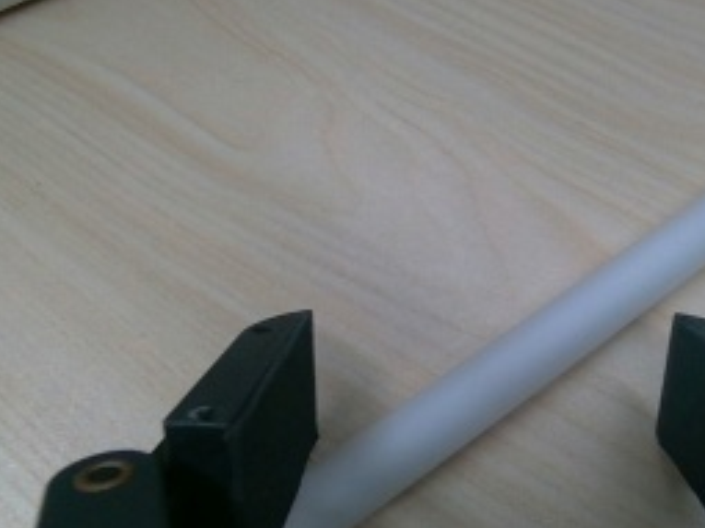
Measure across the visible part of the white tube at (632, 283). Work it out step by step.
True size ≈ 1.2 cm
Opposite edges: (613, 258), (649, 307)
Size in pixels = √((649 − 613)² + (307 − 258)²) = 61 px
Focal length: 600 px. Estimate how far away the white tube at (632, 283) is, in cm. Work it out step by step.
Depth = focal length × true size ÷ size in pixels = 600 × 1.2 ÷ 61 = 11.8 cm
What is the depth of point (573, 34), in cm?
15.8
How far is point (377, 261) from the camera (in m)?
0.124
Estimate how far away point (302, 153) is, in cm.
13.7
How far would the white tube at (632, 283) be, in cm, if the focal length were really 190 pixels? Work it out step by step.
Depth = focal length × true size ÷ size in pixels = 190 × 1.2 ÷ 61 = 3.7 cm
